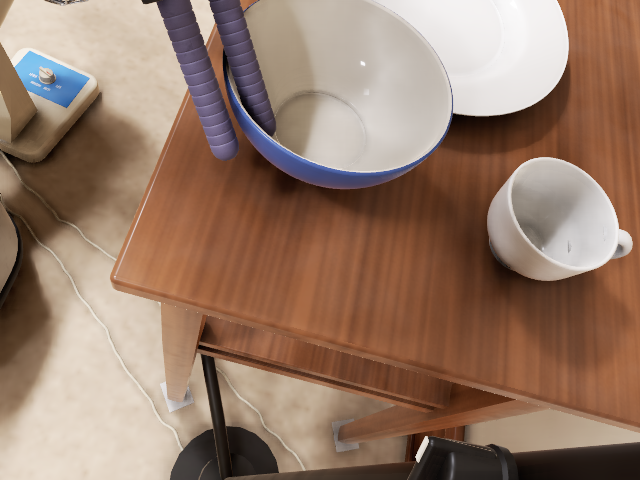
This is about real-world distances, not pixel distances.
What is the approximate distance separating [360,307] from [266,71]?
7.01 inches

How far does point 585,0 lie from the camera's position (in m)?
0.59

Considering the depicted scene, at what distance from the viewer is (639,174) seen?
0.49m

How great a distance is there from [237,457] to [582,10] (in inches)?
33.28

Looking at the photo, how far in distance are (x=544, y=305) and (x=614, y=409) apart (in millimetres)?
87

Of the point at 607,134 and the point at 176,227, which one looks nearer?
the point at 176,227

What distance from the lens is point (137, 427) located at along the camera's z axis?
1.02 metres

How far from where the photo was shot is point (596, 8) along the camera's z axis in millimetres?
585

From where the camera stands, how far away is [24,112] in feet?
3.73

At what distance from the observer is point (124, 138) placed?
1.26 metres

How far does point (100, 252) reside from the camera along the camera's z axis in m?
1.13

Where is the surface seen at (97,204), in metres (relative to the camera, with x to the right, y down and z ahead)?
(-0.491, -0.078, 1.175)

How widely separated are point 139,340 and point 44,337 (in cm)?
17.7

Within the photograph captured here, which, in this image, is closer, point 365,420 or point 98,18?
point 365,420

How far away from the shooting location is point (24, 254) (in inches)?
43.02

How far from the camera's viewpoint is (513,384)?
37.5 centimetres

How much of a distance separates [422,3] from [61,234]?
921mm

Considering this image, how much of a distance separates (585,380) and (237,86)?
321mm

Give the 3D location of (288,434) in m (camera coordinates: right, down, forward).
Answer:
(-0.064, 0.395, 1.082)

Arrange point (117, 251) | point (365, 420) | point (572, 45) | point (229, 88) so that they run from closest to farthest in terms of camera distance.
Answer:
point (229, 88)
point (572, 45)
point (365, 420)
point (117, 251)

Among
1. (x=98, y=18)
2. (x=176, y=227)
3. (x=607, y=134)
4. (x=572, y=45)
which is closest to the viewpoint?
(x=176, y=227)

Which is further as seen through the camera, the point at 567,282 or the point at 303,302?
the point at 567,282

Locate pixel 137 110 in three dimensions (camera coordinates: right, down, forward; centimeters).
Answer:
(-44.4, -31.5, 129.6)
